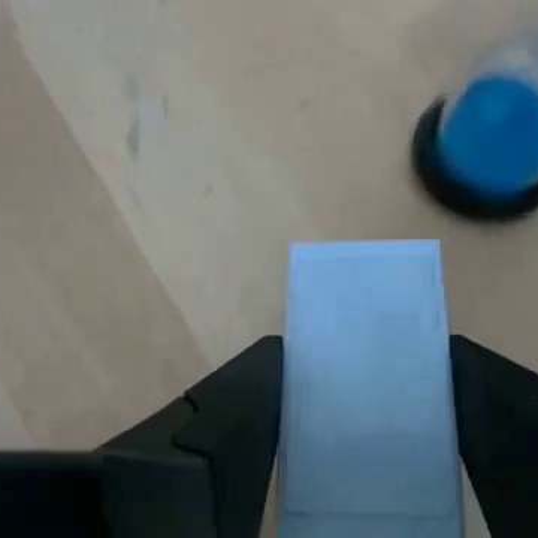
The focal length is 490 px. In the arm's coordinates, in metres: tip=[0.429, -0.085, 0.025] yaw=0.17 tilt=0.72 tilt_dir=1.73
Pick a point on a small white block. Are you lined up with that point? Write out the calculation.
Small white block: at (366, 372)
Where the gripper would land if it went straight down: (362, 353)
Offset right in the picture ≈ -0.001 m
Offset up in the picture ≈ -0.006 m
Picture right, in the arm's axes = (cos(yaw), sin(yaw)) = (cos(0.17), sin(0.17)) = (0.986, 0.169)
Picture up, in the arm's axes = (-sin(yaw), cos(yaw)) = (-0.169, 0.986)
Move = offset right × picture right + offset up × picture up = -0.001 × (0.986, 0.169) + (-0.006) × (-0.169, 0.986) = (0.000, -0.006) m
Goal = tip + move = (0.429, -0.085) + (0.000, -0.006) = (0.429, -0.091) m
Length of the move = √(0.000² + (-0.006)²) = 0.006 m
Lined up (within 0.02 m)? 0.006 < 0.02, so yes
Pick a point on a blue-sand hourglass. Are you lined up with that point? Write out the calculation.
Blue-sand hourglass: at (489, 138)
Where the gripper would land if it went straight down: (362, 353)
Offset right in the picture ≈ 0.035 m
Offset up in the picture ≈ 0.057 m
Picture right, in the arm's axes = (cos(yaw), sin(yaw)) = (cos(0.17), sin(0.17)) = (0.986, 0.169)
Picture up, in the arm's axes = (-sin(yaw), cos(yaw)) = (-0.169, 0.986)
Move = offset right × picture right + offset up × picture up = 0.035 × (0.986, 0.169) + 0.057 × (-0.169, 0.986) = (0.025, 0.062) m
Goal = tip + move = (0.429, -0.085) + (0.025, 0.062) = (0.454, -0.023) m
Length of the move = √(0.025² + 0.062²) = 0.067 m
Lined up (within 0.02 m)? 0.067 ≥ 0.02, so no
